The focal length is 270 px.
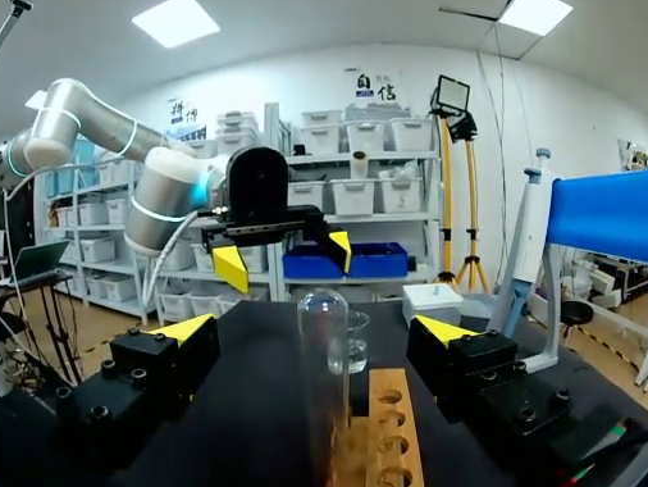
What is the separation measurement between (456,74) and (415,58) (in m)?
0.44

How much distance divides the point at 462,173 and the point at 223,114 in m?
2.08

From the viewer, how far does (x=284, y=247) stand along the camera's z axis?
79.60 inches

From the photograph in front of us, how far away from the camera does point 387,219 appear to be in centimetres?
177.1

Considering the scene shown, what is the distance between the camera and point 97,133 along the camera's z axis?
16.54 inches

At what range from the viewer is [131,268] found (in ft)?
7.08

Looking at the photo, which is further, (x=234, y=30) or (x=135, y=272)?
(x=135, y=272)

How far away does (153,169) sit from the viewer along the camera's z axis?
0.33 meters

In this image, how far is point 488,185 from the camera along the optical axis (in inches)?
83.68

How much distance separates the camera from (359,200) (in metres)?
1.72

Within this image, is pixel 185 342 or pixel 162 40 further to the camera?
pixel 162 40

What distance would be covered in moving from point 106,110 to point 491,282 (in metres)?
2.83

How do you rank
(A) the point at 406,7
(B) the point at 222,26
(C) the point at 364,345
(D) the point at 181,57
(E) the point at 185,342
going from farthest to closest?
(D) the point at 181,57
(B) the point at 222,26
(A) the point at 406,7
(C) the point at 364,345
(E) the point at 185,342

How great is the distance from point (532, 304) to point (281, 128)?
268.1cm

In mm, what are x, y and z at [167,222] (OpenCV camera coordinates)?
(-237, -29, 359)

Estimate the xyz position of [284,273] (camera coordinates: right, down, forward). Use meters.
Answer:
(-0.272, 0.211, 1.873)

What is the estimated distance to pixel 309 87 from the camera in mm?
2217

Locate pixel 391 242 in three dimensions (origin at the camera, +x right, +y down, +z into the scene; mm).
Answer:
(572, -2, 2258)

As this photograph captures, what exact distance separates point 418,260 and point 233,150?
1.79 metres

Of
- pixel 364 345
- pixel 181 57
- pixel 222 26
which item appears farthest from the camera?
pixel 181 57

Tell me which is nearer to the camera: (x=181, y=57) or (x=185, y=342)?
(x=185, y=342)

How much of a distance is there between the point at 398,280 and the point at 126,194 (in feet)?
9.65

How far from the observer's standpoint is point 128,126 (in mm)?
485
